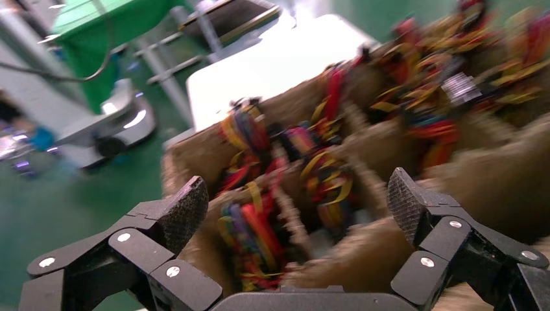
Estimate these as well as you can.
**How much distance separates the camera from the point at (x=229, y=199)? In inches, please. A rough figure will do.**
About 11 inches

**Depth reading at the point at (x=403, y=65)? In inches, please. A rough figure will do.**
About 12 inches

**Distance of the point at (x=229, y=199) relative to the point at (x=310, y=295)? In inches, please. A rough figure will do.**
About 9 inches

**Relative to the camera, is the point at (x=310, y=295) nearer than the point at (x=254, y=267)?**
Yes

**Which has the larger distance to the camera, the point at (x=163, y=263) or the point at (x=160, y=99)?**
The point at (x=160, y=99)

